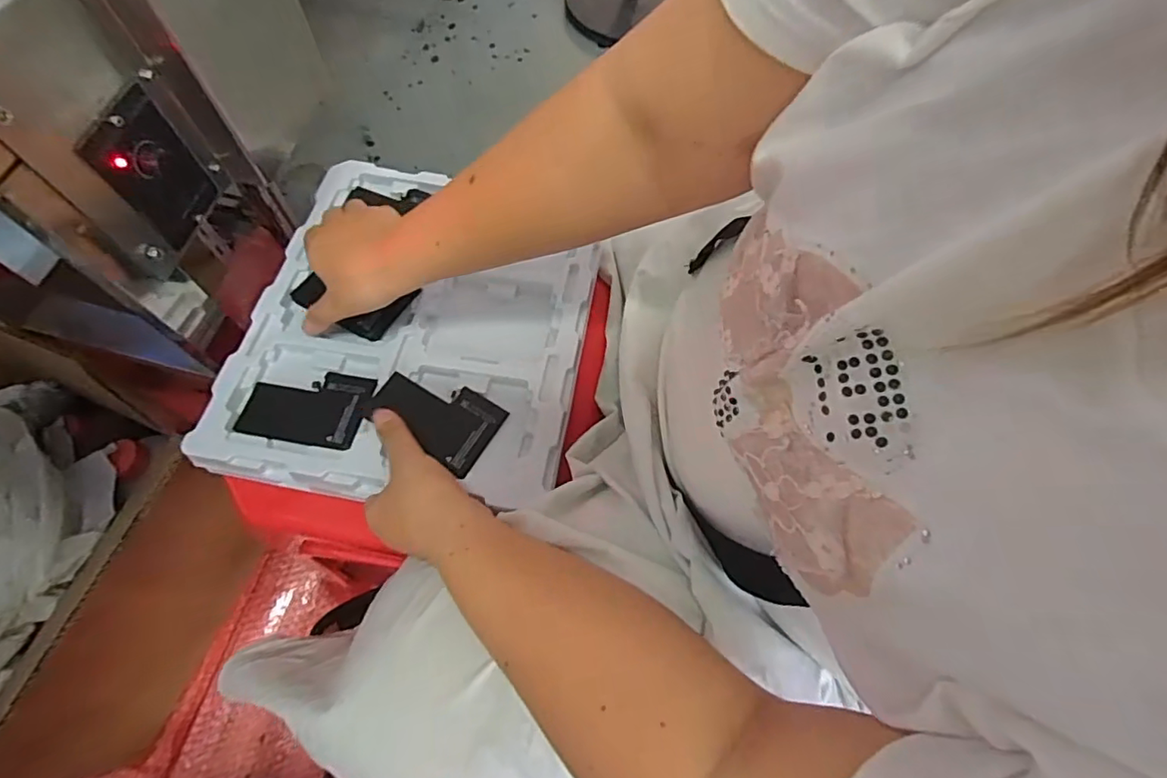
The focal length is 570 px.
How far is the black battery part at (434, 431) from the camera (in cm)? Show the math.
Opposite edges: (388, 378), (487, 447)
Physical size ≈ 9.3 cm
Size in pixels = sqrt((487 - 388)^2 + (447 - 378)^2) = 121 px
Distance = focal length * physical size / size in pixels = 570 * 9.3 / 121 = 43.8 cm
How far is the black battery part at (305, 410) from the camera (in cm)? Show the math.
Opposite edges: (246, 400), (369, 416)
Physical size ≈ 9.9 cm
Size in pixels = sqrt((369 - 246)^2 + (416 - 400)^2) = 124 px
Distance = focal length * physical size / size in pixels = 570 * 9.9 / 124 = 45.5 cm
